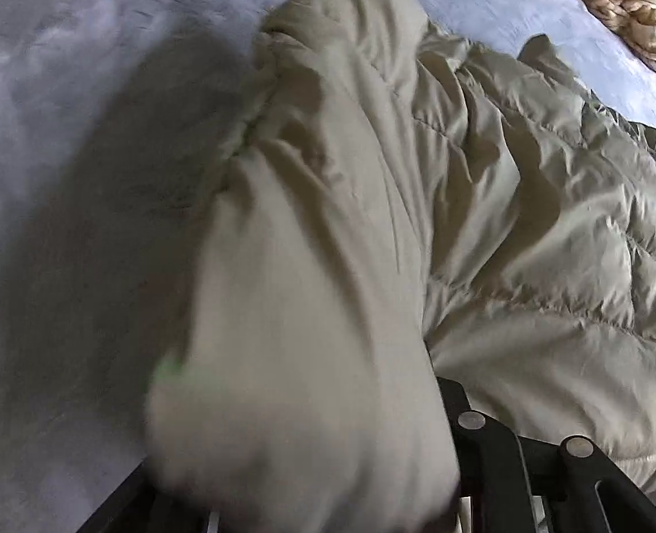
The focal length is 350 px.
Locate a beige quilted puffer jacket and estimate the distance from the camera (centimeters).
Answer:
(537, 238), 15.3 centimeters

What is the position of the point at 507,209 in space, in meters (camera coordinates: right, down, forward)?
(0.089, -0.029, 0.160)

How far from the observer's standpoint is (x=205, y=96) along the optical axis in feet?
0.629

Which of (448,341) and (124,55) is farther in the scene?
(124,55)

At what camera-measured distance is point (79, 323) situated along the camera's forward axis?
0.143 meters

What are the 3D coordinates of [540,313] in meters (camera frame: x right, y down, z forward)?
(0.103, 0.024, 0.150)

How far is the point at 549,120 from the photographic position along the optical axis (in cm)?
17.8

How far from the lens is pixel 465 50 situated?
192 millimetres

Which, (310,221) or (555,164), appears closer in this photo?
(310,221)

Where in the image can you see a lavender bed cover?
(62, 72)

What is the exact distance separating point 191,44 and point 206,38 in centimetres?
1.2

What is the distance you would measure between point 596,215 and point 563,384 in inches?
3.86

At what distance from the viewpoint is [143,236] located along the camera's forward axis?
16.1 cm

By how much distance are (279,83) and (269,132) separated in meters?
0.028

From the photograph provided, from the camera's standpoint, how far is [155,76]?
188 mm

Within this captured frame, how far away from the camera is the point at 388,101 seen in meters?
0.145

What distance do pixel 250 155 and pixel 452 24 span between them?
0.935 ft

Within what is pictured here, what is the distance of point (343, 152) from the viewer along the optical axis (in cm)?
10.4

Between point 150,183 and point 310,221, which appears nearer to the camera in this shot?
point 310,221
